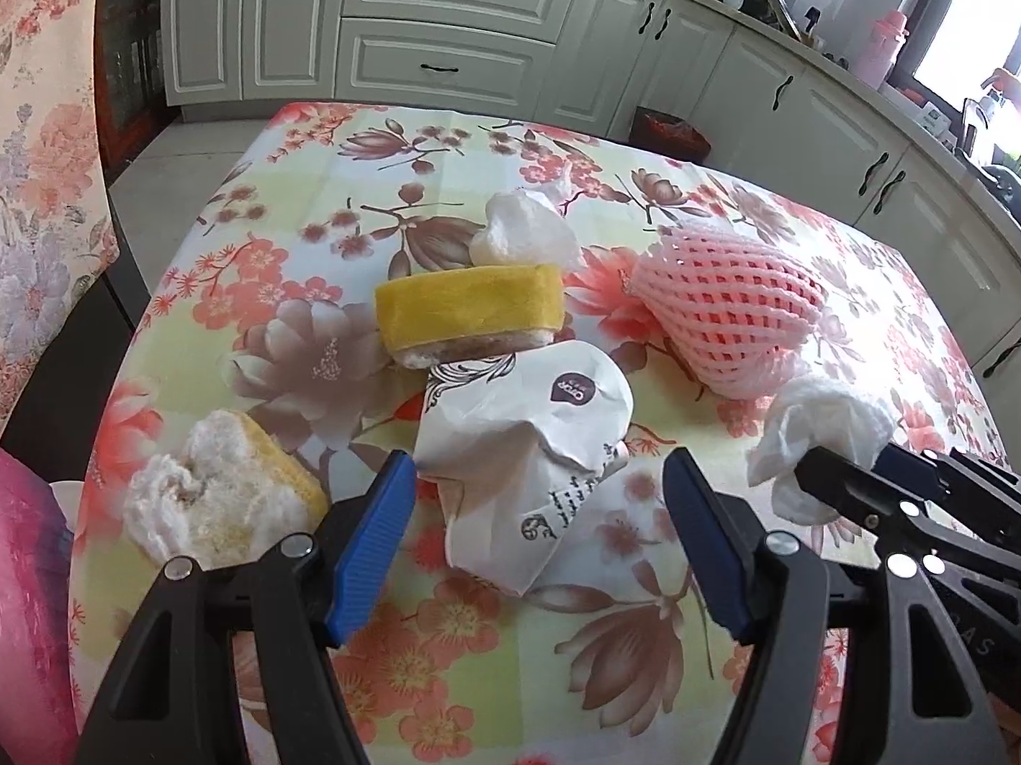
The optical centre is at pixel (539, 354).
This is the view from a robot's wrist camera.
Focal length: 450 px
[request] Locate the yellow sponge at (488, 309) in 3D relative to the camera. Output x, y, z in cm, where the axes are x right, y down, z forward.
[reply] (-1.7, -1.2, 14.4)
